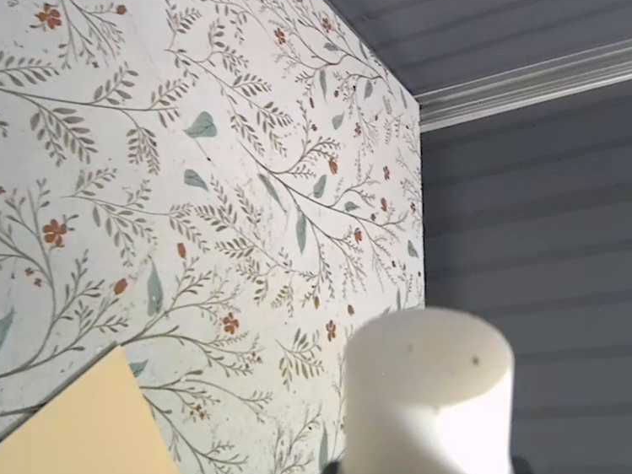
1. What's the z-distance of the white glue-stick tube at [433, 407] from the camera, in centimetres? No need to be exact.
I'd say 7cm.
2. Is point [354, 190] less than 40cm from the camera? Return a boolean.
false
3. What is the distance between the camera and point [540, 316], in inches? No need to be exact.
26in, roughly.
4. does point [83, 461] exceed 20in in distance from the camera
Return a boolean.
false
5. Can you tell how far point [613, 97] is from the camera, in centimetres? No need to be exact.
Point [613, 97] sits about 67cm away.
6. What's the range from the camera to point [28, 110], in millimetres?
Point [28, 110] sits about 328mm away.
